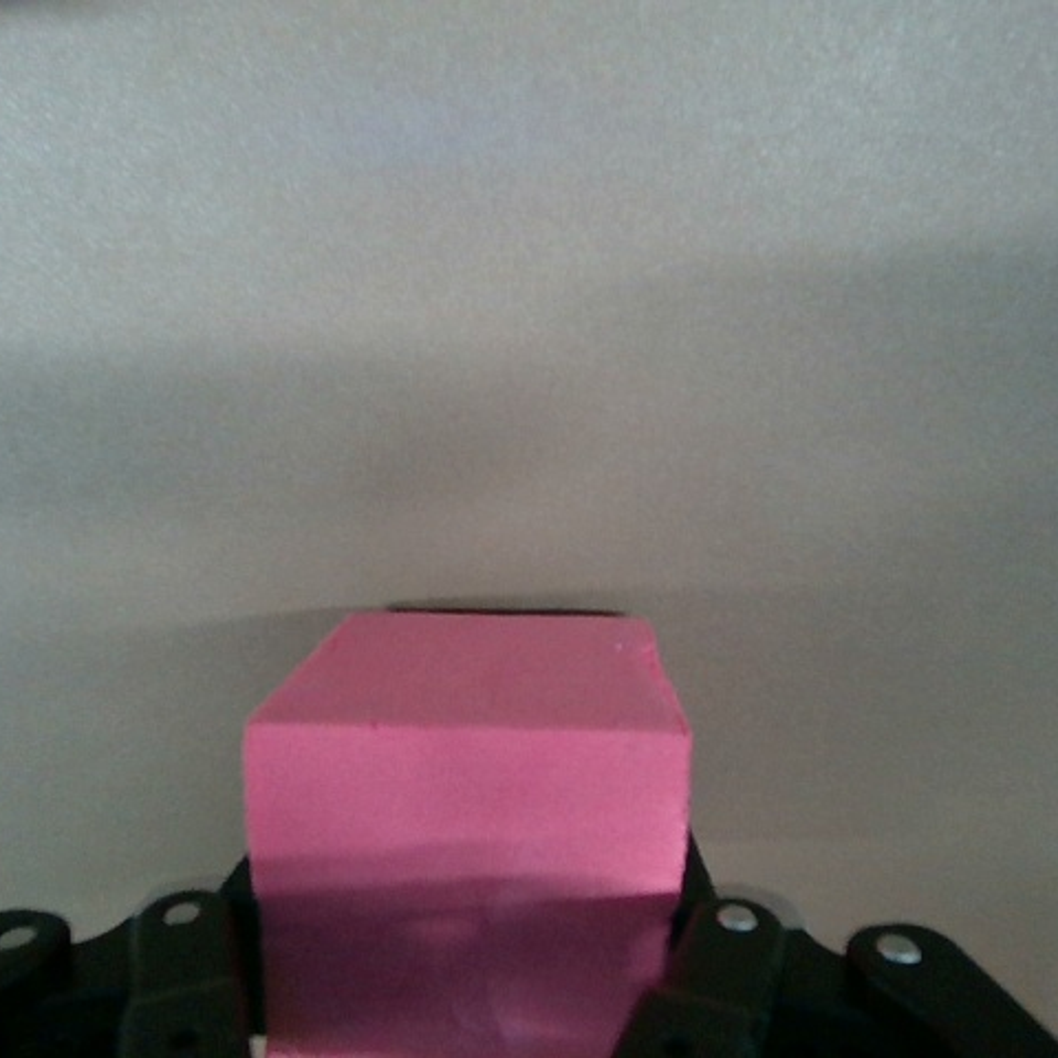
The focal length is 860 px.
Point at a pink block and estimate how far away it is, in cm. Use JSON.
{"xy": [470, 776], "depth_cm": 11.3}
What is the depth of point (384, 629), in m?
0.158
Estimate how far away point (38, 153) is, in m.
0.149
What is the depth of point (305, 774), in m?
0.113
